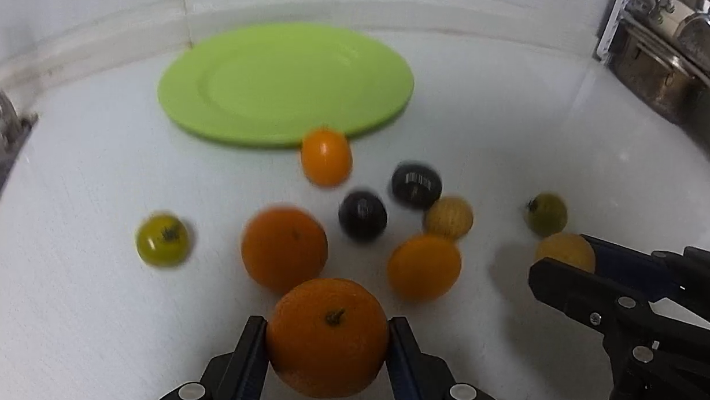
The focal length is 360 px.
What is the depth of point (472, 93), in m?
0.305
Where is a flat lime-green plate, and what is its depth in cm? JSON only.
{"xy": [284, 82], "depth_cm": 28.2}
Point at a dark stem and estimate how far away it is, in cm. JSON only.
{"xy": [335, 317], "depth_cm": 9.6}
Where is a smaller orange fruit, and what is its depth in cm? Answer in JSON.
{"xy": [326, 157], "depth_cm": 19.4}
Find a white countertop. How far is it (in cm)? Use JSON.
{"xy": [446, 102], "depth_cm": 28.8}
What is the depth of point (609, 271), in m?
0.123
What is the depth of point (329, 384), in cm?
9.3
